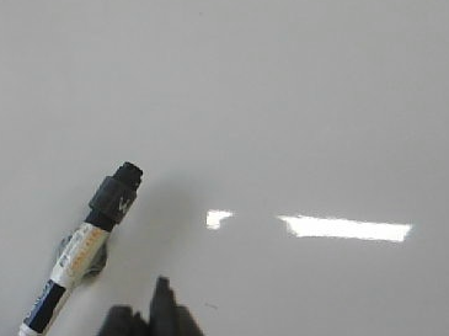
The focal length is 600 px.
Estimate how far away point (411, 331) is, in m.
0.358
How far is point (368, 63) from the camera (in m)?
0.377
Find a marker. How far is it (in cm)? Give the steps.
Location: (116, 195)
Edge pixels: (56, 262), (81, 278)
Size in pixels = √((81 - 56)² + (278 - 262)²) = 30 px
Actual size ≈ 1.7 cm
Depth = focal length · actual size / size in pixels = 600 · 1.7 / 30 = 34.0 cm
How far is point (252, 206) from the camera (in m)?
0.368
